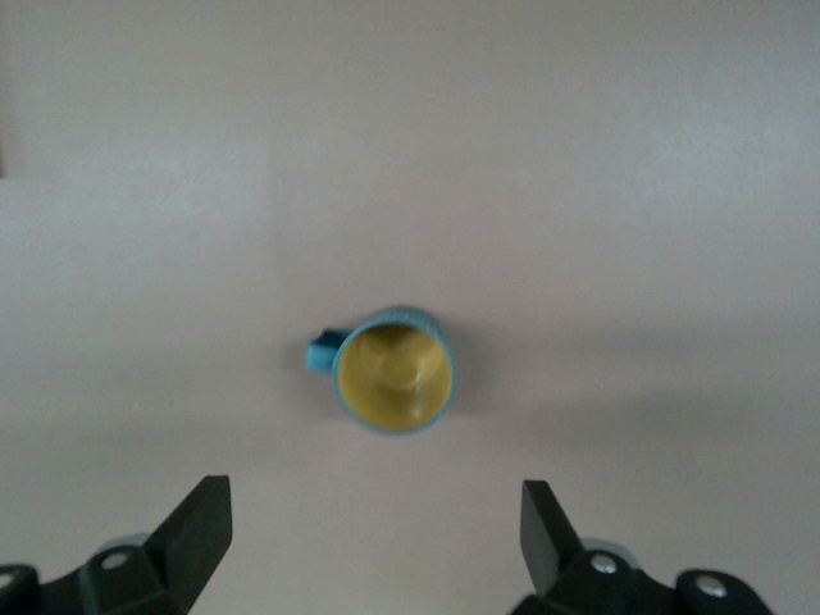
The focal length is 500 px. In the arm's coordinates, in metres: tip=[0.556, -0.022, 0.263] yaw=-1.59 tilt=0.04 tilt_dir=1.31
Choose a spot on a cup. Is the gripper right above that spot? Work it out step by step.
Cup: pixel (391, 365)
Going straight down, the gripper lands at: (408, 346)
Gap right in the image: about -0.015 m
Gap up in the image: about -0.016 m
Image right, in the arm's axes = (cos(yaw), sin(yaw)) = (cos(-1.59), sin(-1.59)) = (-0.019, -1.000)
Image up, in the arm's axes = (-sin(yaw), cos(yaw)) = (1.000, -0.019)
Move = gap right * image right + gap up * image up = -0.015 * (-0.019, -1.000) + (-0.016) * (1.000, -0.019) = (-0.016, 0.015) m
Goal = tip + move = (0.556, -0.022) + (-0.016, 0.015) = (0.540, -0.007) m
Distance to move = sqrt((-0.016)^2 + 0.015^2) = 0.022 m
Lined up (within 0.02 m)? 0.022 >= 0.02, so no
